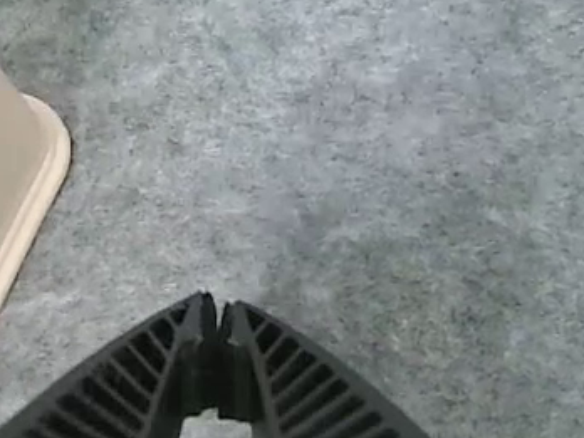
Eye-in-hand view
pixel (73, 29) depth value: 21.3 cm
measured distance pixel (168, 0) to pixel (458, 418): 13.6 cm
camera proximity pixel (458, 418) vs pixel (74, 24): pixel (458, 418)
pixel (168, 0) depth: 21.4 cm
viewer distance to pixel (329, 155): 19.5 cm
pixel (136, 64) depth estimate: 20.7 cm
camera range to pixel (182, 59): 20.7 cm
